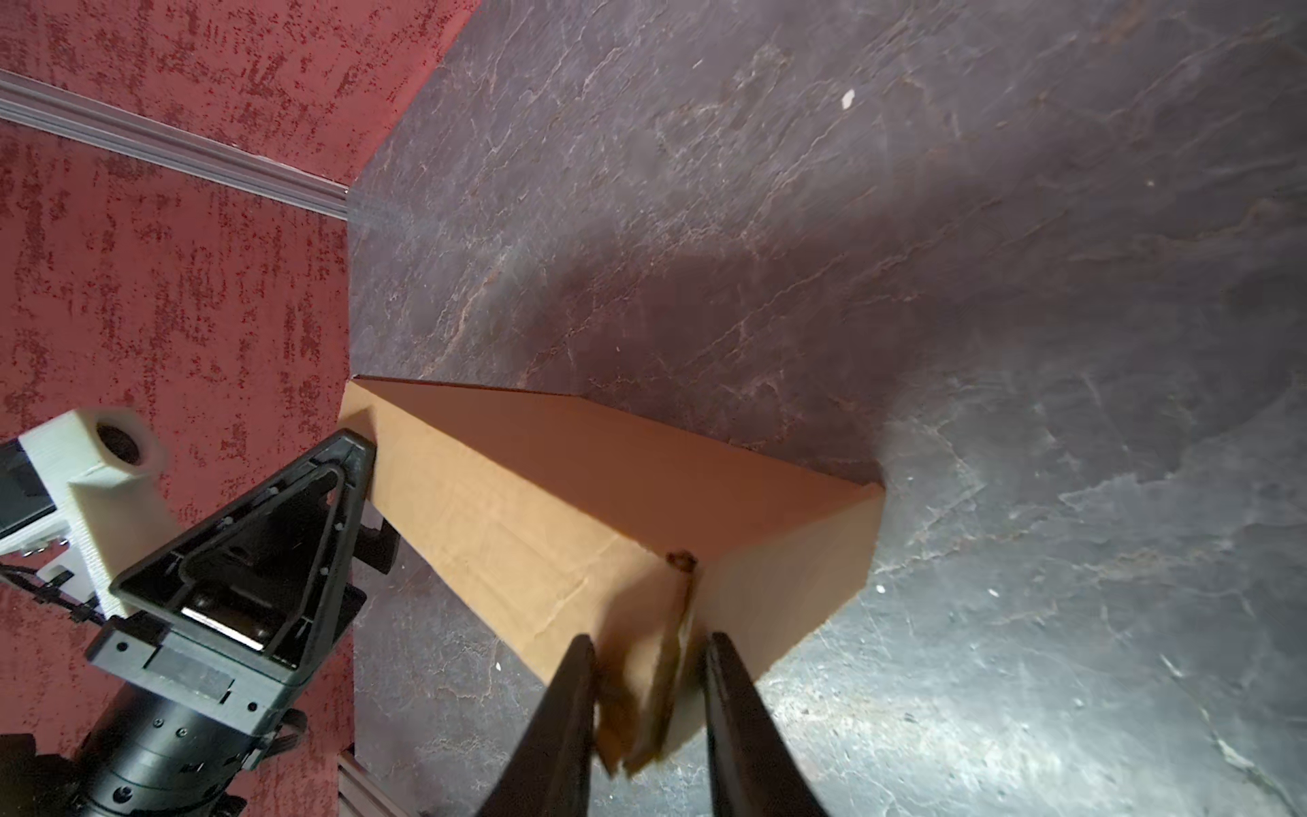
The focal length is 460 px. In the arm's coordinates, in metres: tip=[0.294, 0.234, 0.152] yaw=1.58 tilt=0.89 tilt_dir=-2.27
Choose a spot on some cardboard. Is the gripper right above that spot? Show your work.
Cardboard: at (587, 520)
Where the gripper would land: (640, 658)
Error right in the image ≈ -0.008 m
Error up in the image ≈ 0.026 m
Image right, in the arm's axes = (cos(yaw), sin(yaw)) = (cos(1.58), sin(1.58)) = (-0.009, 1.000)
Image up, in the arm's axes = (-sin(yaw), cos(yaw)) = (-1.000, -0.009)
Move = error right · image right + error up · image up = -0.008 · (-0.009, 1.000) + 0.026 · (-1.000, -0.009) = (-0.026, -0.008) m
New position = tip + move = (0.294, 0.234) + (-0.026, -0.008) = (0.268, 0.226) m
Distance to move = √((-0.026)² + (-0.008)²) = 0.027 m
Lined up (within 0.02 m)? 0.027 ≥ 0.02, so no
